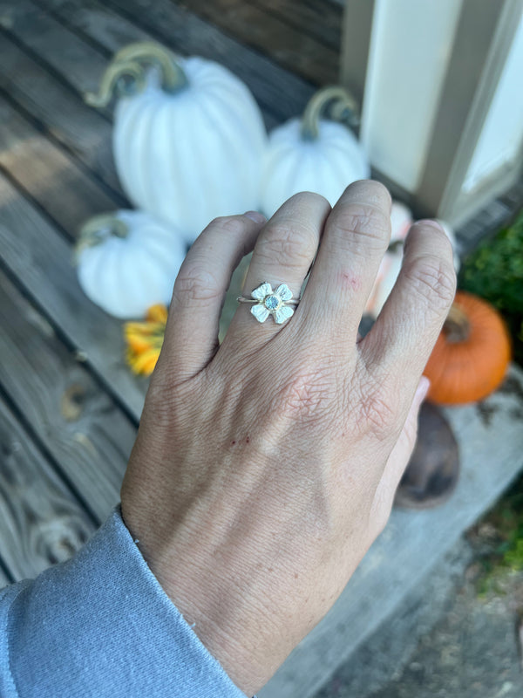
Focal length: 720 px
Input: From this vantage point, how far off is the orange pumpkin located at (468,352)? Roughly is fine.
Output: 98 centimeters
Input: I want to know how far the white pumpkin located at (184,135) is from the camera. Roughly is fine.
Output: 96 centimeters
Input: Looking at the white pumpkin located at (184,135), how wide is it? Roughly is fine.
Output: 21 centimeters
